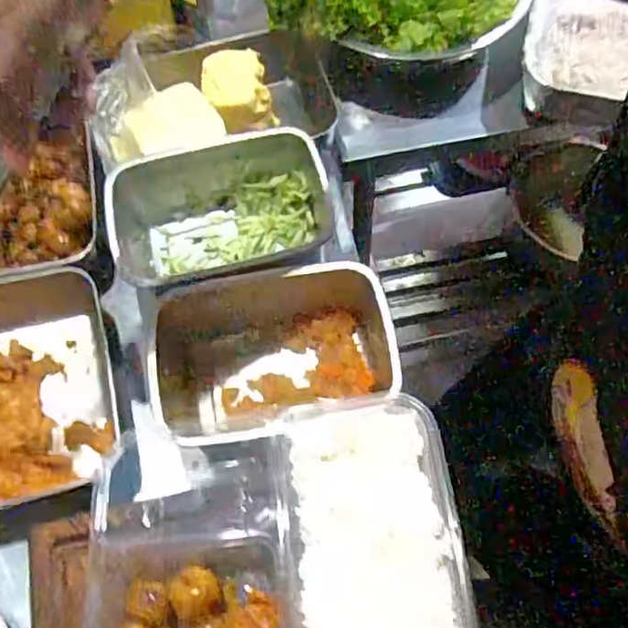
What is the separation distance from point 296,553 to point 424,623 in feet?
0.277

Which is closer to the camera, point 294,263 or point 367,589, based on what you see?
point 367,589

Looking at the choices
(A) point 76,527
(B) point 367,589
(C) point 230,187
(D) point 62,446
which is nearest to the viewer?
(B) point 367,589

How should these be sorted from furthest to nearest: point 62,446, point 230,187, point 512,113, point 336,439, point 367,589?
1. point 512,113
2. point 230,187
3. point 62,446
4. point 336,439
5. point 367,589

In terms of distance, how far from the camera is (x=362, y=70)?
2.114ft

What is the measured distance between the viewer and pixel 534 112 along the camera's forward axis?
66.2cm

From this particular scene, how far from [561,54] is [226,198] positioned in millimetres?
372

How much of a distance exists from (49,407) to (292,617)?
1.001 feet

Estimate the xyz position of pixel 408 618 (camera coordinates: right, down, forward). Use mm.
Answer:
(53, 168, 327)

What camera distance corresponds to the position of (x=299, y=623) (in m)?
0.338

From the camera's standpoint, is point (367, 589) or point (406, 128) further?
point (406, 128)

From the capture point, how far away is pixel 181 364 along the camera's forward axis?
0.539 meters

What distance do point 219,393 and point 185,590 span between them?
0.206 metres

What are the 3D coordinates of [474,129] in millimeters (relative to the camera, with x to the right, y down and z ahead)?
(170, -191, 669)

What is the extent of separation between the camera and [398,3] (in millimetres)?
622

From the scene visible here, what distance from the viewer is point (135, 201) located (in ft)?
1.973

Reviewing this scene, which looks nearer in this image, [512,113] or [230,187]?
[230,187]

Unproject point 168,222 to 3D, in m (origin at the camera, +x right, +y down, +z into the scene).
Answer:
(-0.141, -0.087, 0.626)

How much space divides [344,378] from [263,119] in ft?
0.938

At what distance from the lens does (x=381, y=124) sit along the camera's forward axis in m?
0.672

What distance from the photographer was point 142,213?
61.5cm

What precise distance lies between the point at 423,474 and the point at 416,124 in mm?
425

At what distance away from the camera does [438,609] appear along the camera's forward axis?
0.328 m
